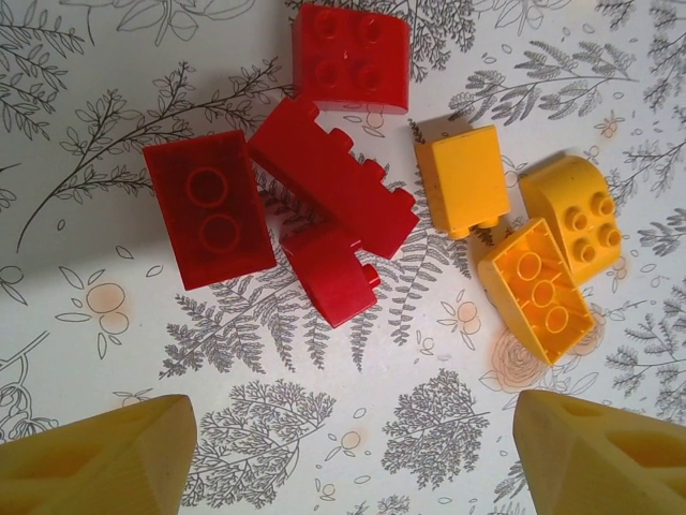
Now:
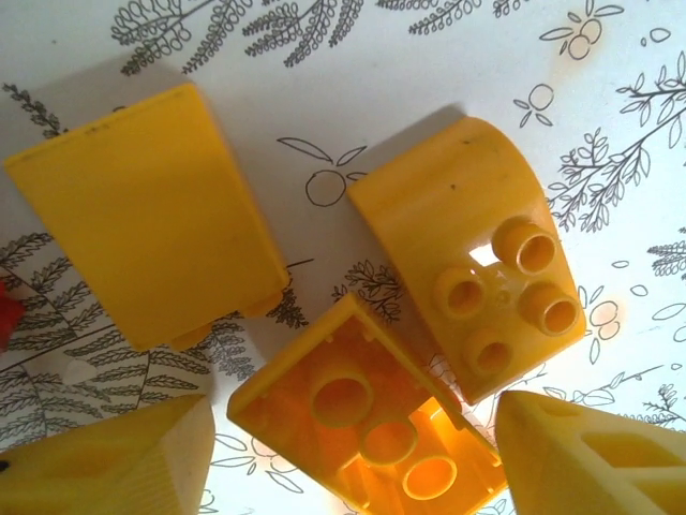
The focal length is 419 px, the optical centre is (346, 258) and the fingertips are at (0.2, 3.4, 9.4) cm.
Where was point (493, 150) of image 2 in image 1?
[586, 166]
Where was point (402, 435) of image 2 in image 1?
[548, 291]
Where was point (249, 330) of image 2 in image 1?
[469, 244]
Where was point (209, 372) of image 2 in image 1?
[448, 264]
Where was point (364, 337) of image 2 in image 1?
[543, 233]
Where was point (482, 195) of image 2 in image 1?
[584, 182]
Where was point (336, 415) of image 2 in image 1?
[526, 273]
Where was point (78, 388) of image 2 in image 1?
[393, 263]
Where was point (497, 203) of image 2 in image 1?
[590, 186]
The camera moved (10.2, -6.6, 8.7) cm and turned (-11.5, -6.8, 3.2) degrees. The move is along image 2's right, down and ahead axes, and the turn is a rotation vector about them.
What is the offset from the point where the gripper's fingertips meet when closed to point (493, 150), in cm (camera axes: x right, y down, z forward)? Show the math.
Match in image 1: (586, 166)
Lens distortion: small
With the camera's turn undone = (586, 166) rotated by (11.5, 6.8, -3.2) degrees = (670, 43)
Shift in x = 670 - 493 = 177 px
Pixels from centre = 670 - 346 = 324 px
Depth = (focal length * move right - pixels from centre * move ahead) / shift = (419 * 10.2 - 324 * 8.7) / 177 = (4273.8 - 2818.8) / 177 = 1455 / 177 = 8.2 cm
Right of the camera = (x - centre x) * depth / focal length = (493 - 346) * 8.2 / 419 = 2.9 cm
Down from the camera = (y - centre y) * depth / focal length = (150 - 258) * 8.2 / 419 = -2.1 cm
From the fingertips = (right, down, depth) - fingertips = (2.9, -2.1, 8.2) - (0.2, 3.4, 9.4) = (2.7, -5.5, -1.2) cm
Between the fingers? no
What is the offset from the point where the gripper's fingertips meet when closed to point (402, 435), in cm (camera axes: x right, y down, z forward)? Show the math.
Match in image 1: (548, 291)
Lens distortion: small
With the camera's turn undone = (548, 291) rotated by (11.5, 6.8, -3.2) degrees = (614, 192)
Shift in y = 192 - 435 = -243 px
Pixels from centre = 192 - 258 = -66 px
Depth = (focal length * move down - pixels from centre * move ahead) / shift = (419 * (-6.6) - (-66) * 8.7) / (-243) = (-2765.4 - (-574.2)) / (-243) = -2191.2 / (-243) = 9.0 cm
Right of the camera = (x - centre x) * depth / focal length = (402 - 346) * 9.0 / 419 = 1.2 cm
Down from the camera = (y - centre y) * depth / focal length = (435 - 258) * 9.0 / 419 = 3.8 cm
From the fingertips = (right, down, depth) - fingertips = (1.2, 3.8, 9.0) - (0.2, 3.4, 9.4) = (1.0, 0.4, -0.4) cm
Between the fingers? yes
